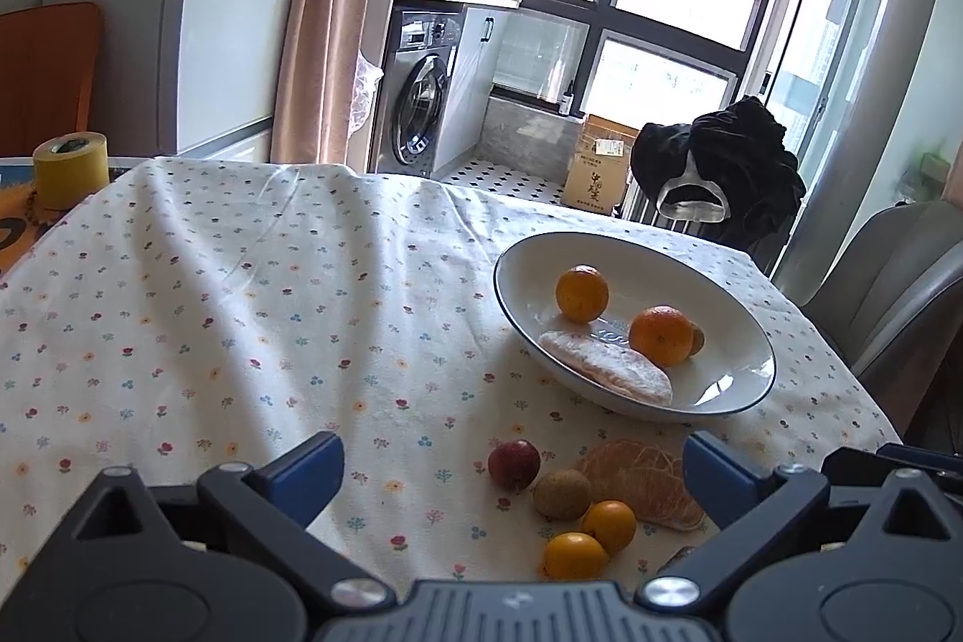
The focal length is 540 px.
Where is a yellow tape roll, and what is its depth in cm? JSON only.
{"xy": [69, 163], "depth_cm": 33.9}
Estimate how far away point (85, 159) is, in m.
0.35
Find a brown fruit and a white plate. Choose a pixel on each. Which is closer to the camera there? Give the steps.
Brown fruit: pixel (563, 496), depth ≈ 23.9 cm
White plate: pixel (730, 374), depth ≈ 36.1 cm
Comparison: 23.9 < 36.1
Closer: brown fruit
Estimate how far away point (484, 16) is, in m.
2.17
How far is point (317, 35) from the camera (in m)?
1.05
